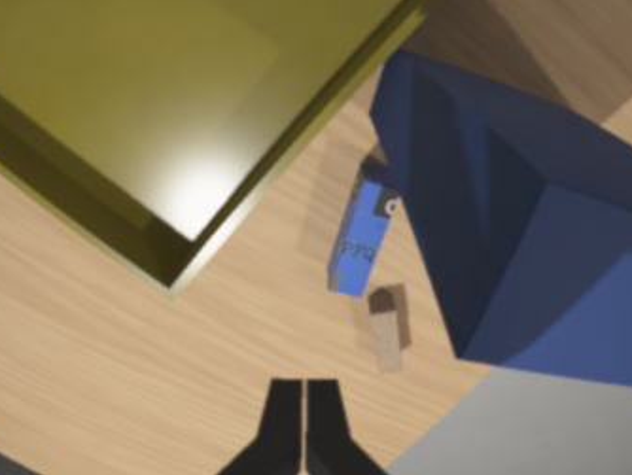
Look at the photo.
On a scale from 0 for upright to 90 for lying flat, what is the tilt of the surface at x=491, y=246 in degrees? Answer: 0
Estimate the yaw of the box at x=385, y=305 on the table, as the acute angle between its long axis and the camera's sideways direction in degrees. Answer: 80
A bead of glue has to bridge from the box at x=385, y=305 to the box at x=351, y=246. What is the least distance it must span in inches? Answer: 0.8
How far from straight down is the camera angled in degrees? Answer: 27
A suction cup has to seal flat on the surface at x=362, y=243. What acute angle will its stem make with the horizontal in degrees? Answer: 90
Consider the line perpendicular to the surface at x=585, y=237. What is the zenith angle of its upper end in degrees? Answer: 0
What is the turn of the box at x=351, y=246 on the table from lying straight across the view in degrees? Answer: 75
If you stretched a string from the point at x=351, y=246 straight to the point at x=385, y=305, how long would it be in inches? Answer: 2.5
